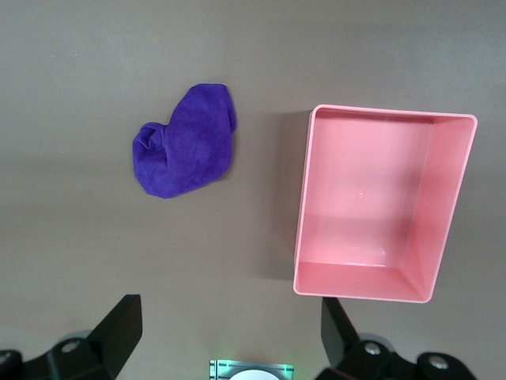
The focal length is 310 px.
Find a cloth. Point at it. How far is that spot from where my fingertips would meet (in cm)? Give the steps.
Where the fingertips would meet: pixel (234, 302), depth ≈ 16.4 cm
Cloth: pixel (188, 143), depth ≈ 54.2 cm
Ahead = object depth − fingertip depth = 54.2 − 16.4 = 37.8 cm
Right of the fingertips ≈ -10.7 cm
Down from the fingertips ≈ -14.4 cm
Straight-line distance = √(ahead² + right² + down²) = √(37.8² + (-10.7)² + (-14.4)²) = 41.8 cm
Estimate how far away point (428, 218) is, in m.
0.54
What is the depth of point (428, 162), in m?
0.55
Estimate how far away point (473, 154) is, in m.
0.55
